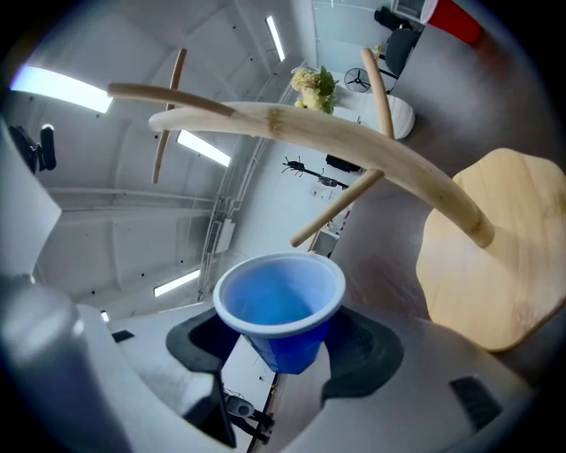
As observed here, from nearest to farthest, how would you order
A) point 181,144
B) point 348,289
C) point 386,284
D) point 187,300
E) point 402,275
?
point 402,275 → point 386,284 → point 348,289 → point 181,144 → point 187,300

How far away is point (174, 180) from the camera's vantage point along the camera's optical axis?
212.1 centimetres

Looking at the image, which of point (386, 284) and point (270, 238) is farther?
point (270, 238)

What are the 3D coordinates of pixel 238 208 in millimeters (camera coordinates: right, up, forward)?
(-1157, 655, 3351)

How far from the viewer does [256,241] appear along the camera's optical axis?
3.697 m

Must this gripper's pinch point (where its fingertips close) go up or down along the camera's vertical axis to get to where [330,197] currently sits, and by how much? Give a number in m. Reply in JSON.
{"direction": "up", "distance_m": 0.885}

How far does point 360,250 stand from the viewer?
318mm

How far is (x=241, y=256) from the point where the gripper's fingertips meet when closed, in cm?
400.9

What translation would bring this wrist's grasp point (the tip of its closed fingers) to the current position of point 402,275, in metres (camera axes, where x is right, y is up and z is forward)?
(0.176, -0.006, 0.040)

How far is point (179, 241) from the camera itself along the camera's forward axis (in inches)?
105.91

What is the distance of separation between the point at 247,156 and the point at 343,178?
2608 mm

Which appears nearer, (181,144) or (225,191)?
(181,144)

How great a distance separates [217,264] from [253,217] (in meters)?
2.063

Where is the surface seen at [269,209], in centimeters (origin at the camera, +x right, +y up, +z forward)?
(-35.8, 64.3, 349.6)

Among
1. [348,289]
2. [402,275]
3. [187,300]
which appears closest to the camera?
[402,275]

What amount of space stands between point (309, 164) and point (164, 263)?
4.149 meters

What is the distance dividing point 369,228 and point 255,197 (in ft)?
11.606

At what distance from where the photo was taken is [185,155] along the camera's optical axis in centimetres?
210.0

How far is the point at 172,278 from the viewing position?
8.198ft

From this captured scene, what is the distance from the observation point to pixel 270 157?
333.6 cm

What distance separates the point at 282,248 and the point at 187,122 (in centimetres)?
347.3

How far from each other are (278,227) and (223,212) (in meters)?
1.499

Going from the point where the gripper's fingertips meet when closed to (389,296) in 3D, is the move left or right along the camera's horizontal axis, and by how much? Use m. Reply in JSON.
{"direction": "right", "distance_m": 0.161}

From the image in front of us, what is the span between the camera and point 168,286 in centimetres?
196.5

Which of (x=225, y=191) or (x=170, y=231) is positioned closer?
(x=170, y=231)

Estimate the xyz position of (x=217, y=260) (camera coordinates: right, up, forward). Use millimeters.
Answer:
(-2105, -879, 4060)

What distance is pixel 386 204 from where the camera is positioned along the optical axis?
25.3cm
